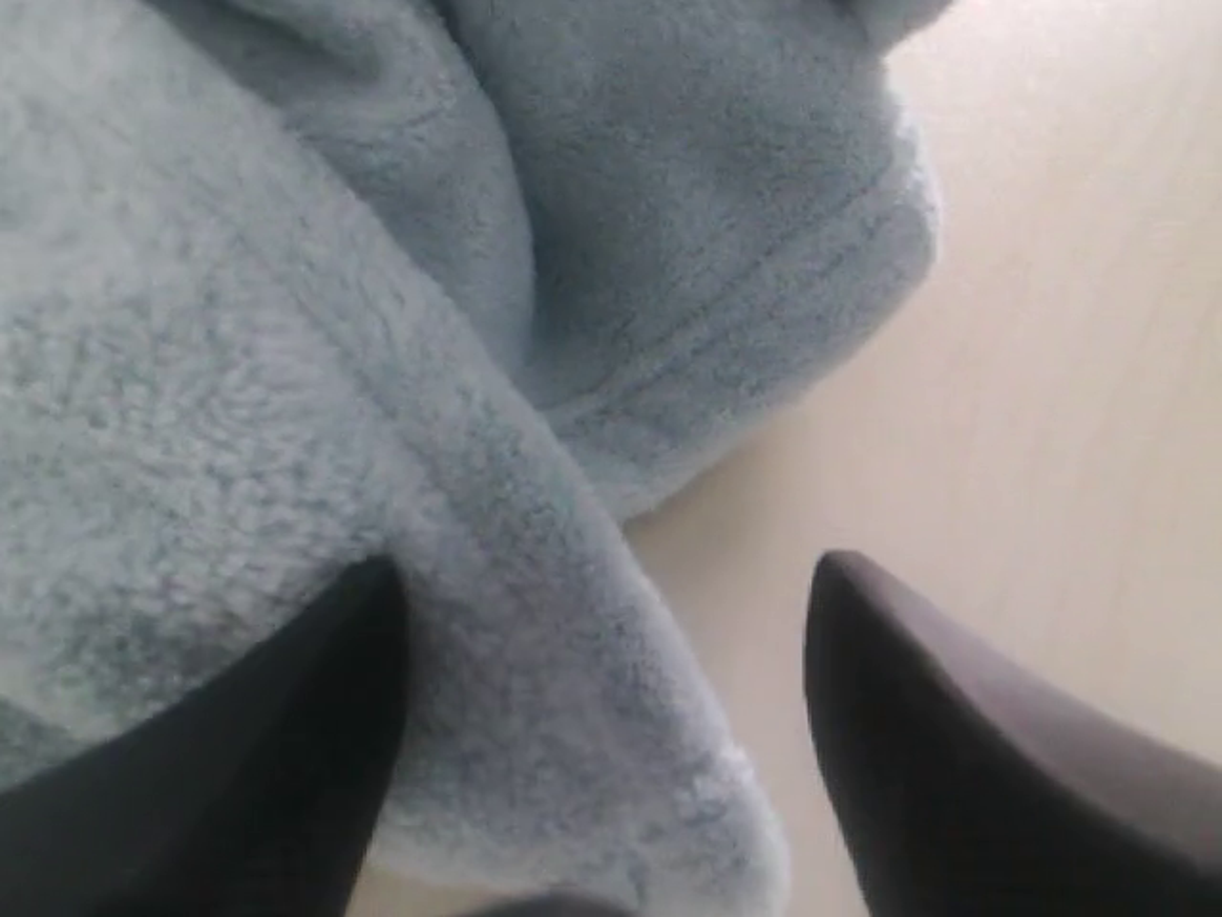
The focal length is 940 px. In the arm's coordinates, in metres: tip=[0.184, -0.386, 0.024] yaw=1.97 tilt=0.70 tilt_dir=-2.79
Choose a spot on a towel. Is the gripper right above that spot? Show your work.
Towel: pixel (270, 344)
Going straight down, the gripper lands at: (620, 666)
Gap right in the image ≈ -0.042 m
Gap up in the image ≈ 0.034 m
Image right, in the arm's axes = (cos(yaw), sin(yaw)) = (cos(1.97), sin(1.97)) = (-0.389, 0.921)
Image up, in the arm's axes = (-sin(yaw), cos(yaw)) = (-0.921, -0.389)
Move = gap right × image right + gap up × image up = -0.042 × (-0.389, 0.921) + 0.034 × (-0.921, -0.389) = (-0.015, -0.052) m
New position = tip + move = (0.184, -0.386) + (-0.015, -0.052) = (0.169, -0.438) m
Length of the move = √((-0.015)² + (-0.052)²) = 0.054 m
Lined up (within 0.02 m)? 0.054 ≥ 0.02, so no
